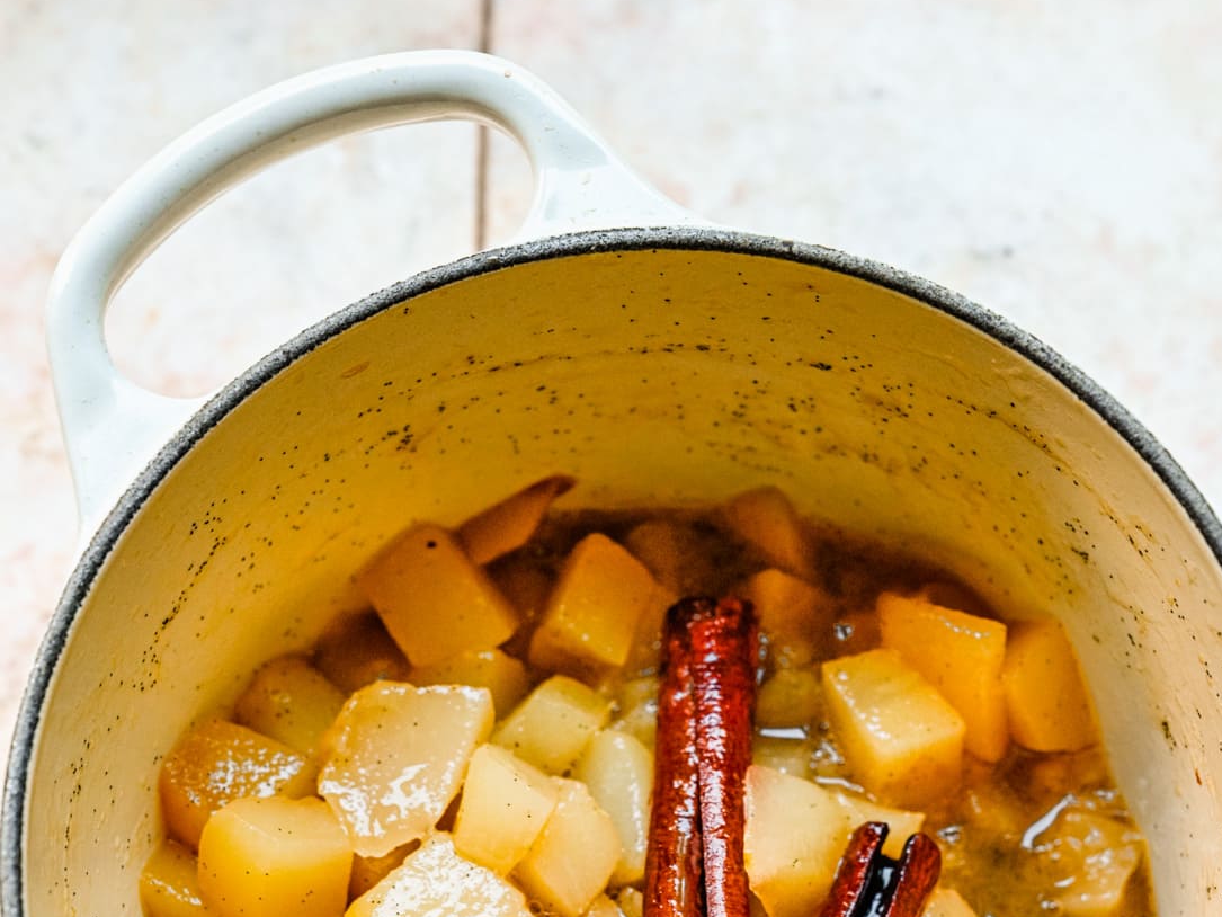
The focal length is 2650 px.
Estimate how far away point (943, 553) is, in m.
0.451
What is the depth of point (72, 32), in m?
0.512
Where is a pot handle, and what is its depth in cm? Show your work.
Pixel: (256, 144)
Opposite edges: (47, 347), (552, 91)
Size in pixels = √((552 - 47)² + (347 - 91)²) = 566 px
True size ≈ 8.2 cm
Depth = focal length × true size / size in pixels = 2650 × 8.2 / 566 = 38.4 cm
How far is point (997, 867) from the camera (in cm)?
44.3
